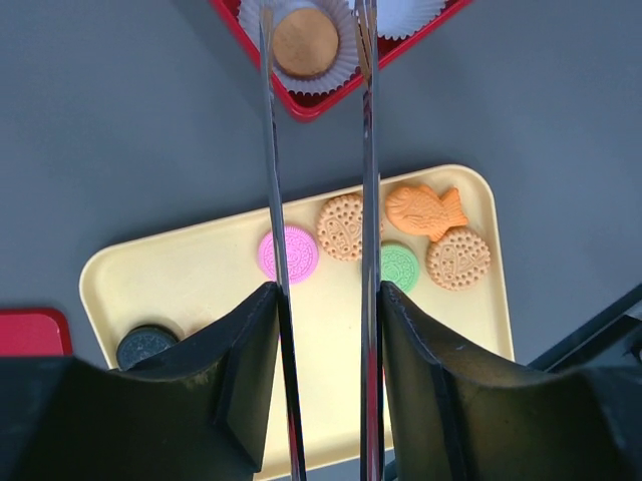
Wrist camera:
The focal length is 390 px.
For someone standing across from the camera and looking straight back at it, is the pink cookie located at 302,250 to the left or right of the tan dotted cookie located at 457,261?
Right.
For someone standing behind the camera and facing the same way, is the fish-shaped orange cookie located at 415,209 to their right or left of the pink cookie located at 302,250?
Right.
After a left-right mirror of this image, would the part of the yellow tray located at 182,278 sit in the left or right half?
Right.
